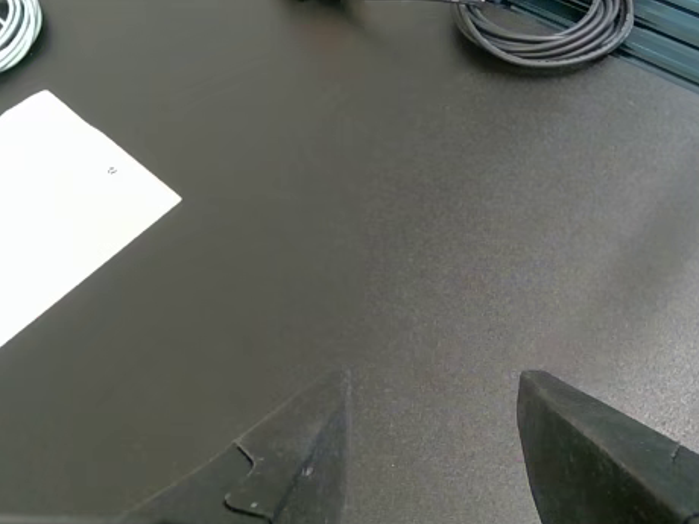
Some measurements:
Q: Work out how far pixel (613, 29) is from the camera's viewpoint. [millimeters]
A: About 546 millimeters from the camera.
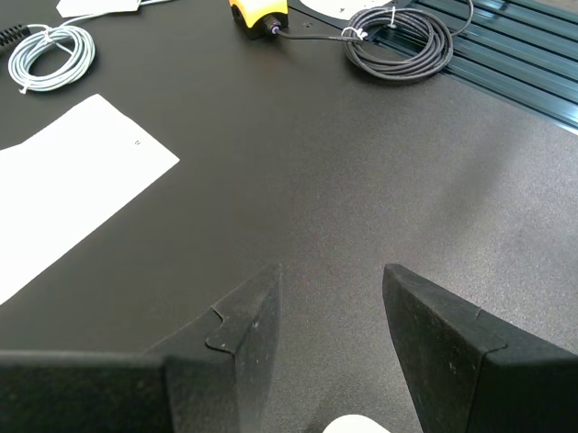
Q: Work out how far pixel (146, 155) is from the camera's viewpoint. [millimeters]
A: About 503 millimeters from the camera.
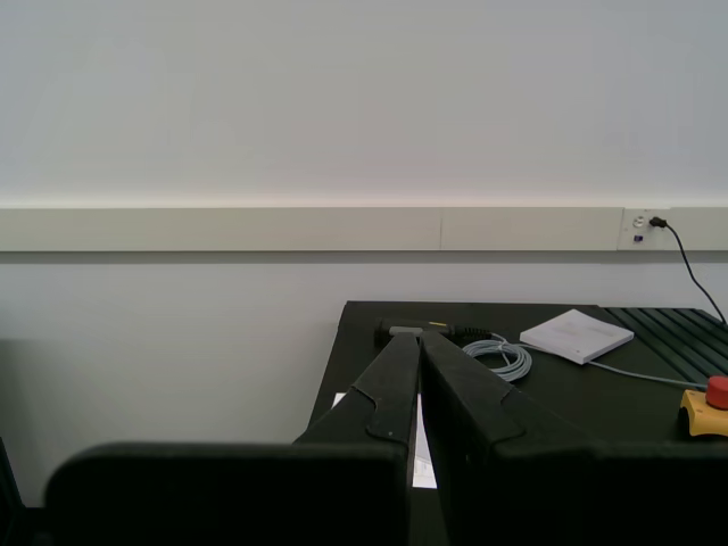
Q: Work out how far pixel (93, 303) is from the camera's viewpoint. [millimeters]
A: About 1127 millimeters from the camera.
